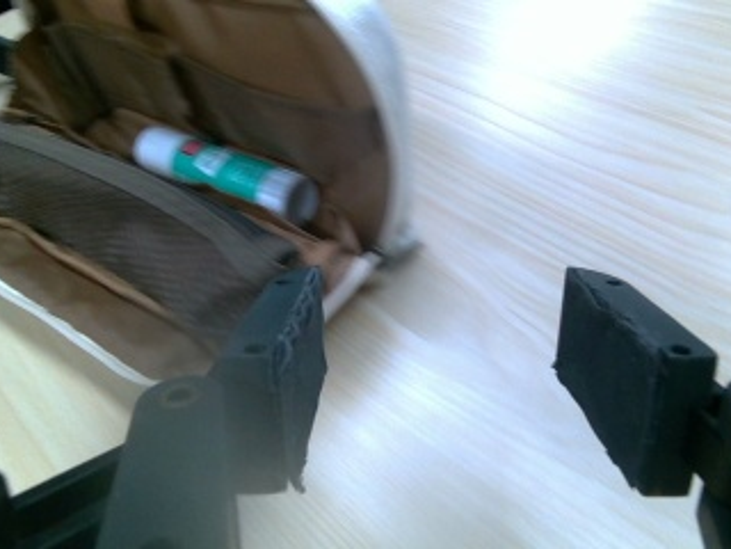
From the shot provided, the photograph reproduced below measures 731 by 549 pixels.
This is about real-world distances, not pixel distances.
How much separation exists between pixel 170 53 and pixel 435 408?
19.1 cm

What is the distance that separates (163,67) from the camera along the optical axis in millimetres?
233

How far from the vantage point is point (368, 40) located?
155 mm

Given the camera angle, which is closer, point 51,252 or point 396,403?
point 396,403

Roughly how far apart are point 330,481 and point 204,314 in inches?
2.89

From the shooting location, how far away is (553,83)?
281mm

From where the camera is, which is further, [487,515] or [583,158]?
[583,158]

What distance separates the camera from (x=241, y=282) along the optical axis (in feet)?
0.564

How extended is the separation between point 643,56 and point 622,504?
0.259m

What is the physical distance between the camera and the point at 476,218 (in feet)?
0.754

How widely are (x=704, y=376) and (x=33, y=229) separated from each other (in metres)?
0.260

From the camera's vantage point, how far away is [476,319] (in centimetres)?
19.9

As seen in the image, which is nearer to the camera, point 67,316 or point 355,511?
point 355,511

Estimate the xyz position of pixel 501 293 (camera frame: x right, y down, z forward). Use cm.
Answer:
(5.7, 0.8, 20.3)

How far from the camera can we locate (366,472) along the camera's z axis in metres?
0.170

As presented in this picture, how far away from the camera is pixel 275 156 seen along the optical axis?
233 mm

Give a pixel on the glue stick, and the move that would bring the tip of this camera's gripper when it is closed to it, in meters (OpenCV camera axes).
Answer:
(222, 168), offset (-0.083, -0.057, 0.128)

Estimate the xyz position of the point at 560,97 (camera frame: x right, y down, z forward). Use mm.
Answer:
(111, -100, 273)
